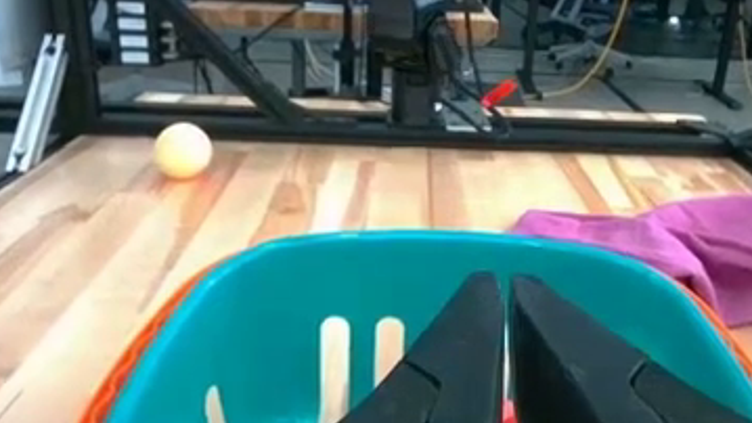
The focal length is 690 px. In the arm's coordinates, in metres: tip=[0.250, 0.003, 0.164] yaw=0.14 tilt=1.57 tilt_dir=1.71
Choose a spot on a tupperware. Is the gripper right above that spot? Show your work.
Tupperware: pixel (313, 294)
Going straight down, the gripper lands: below the image
Gap right in the image ≈ -0.069 m
Gap up in the image ≈ 0.184 m
Image right, in the arm's axes = (cos(yaw), sin(yaw)) = (cos(0.14), sin(0.14)) = (0.990, 0.140)
Image up, in the arm's axes = (-sin(yaw), cos(yaw)) = (-0.140, 0.990)
Move = gap right × image right + gap up × image up = -0.069 × (0.990, 0.140) + 0.184 × (-0.140, 0.990) = (-0.094, 0.172) m
Target = tip + move = (0.250, 0.003) + (-0.094, 0.172) = (0.156, 0.175) m
Distance to move = √((-0.094)² + 0.172²) = 0.196 m
Lined up (within 0.02 m)? 0.196 ≥ 0.02, so no
